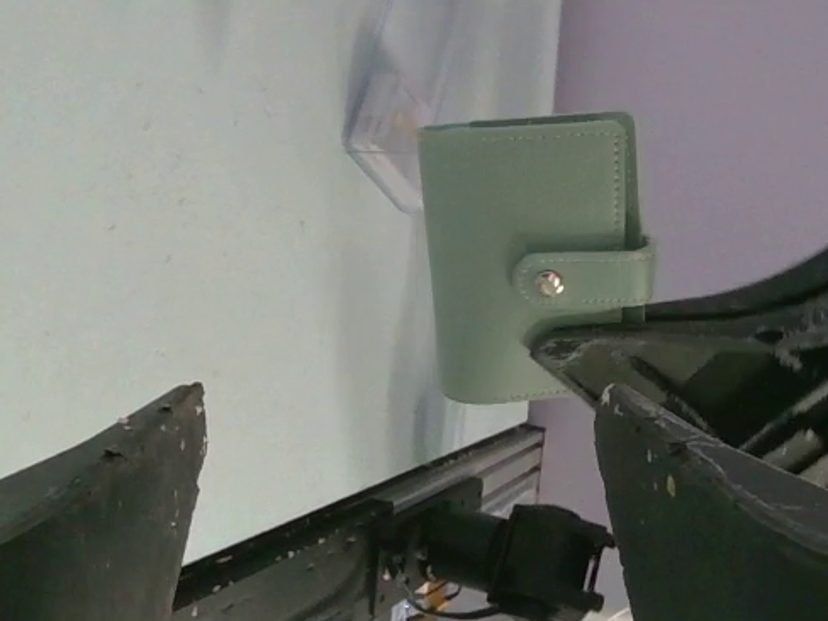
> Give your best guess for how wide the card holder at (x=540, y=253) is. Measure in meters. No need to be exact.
0.08 m
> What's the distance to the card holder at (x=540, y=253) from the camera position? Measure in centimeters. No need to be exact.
25 cm
